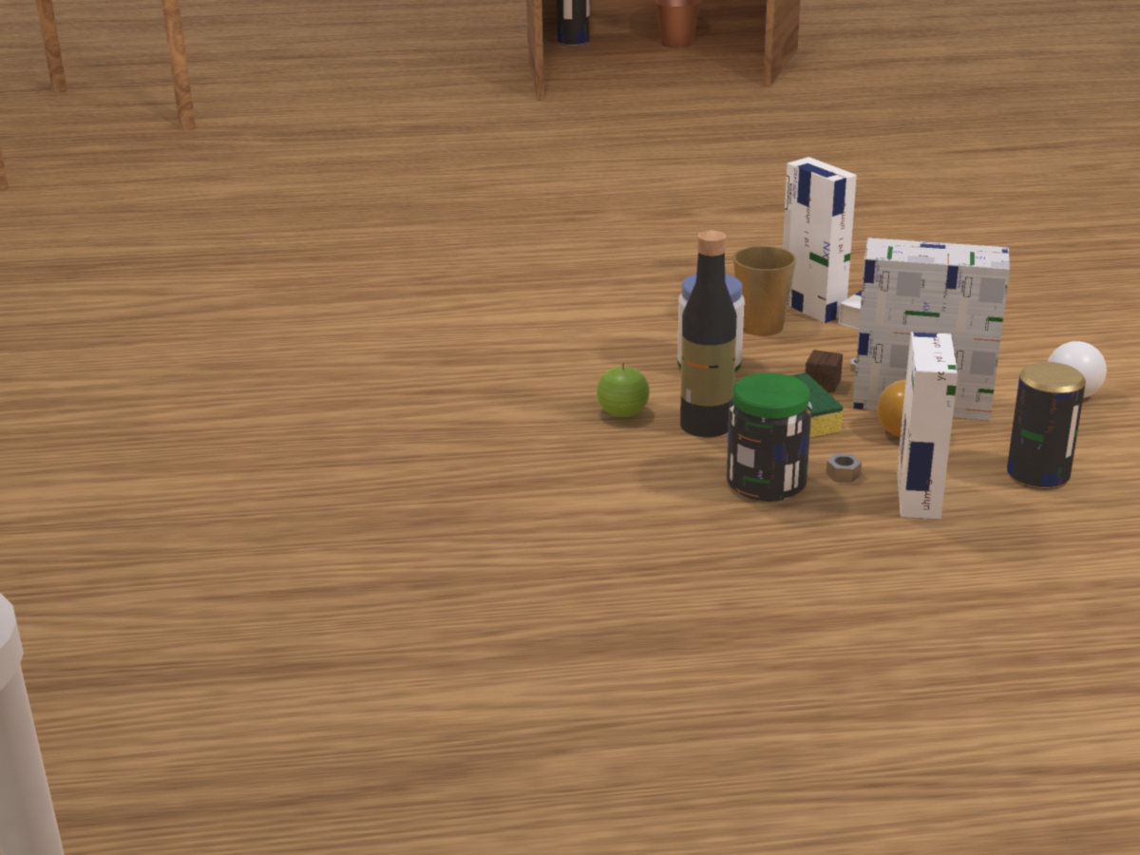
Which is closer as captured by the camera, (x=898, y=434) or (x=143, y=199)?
(x=898, y=434)

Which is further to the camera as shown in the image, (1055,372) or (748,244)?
(748,244)

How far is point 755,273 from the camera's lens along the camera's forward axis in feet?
6.378

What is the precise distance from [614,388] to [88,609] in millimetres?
622

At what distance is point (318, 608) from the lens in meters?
1.489

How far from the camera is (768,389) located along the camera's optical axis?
5.323ft

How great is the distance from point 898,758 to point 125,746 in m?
0.644

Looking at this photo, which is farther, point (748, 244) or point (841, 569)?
point (748, 244)

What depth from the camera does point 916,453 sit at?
1.576 metres

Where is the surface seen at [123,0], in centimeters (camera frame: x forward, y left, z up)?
(360.7, 102.5, 98.1)

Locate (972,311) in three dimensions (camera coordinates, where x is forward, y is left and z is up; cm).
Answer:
(173.1, -44.4, 12.8)

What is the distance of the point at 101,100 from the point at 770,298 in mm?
1551

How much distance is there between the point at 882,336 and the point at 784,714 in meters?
0.577

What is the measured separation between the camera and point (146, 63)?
10.320ft

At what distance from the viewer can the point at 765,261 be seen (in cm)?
201.2

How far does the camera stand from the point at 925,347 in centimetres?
157.8

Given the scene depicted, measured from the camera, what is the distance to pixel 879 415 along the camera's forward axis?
5.747 feet

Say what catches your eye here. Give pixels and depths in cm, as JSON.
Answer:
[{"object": "cup", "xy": [764, 287], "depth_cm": 195.3}, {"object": "bottle", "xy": [708, 344], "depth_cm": 171.1}]
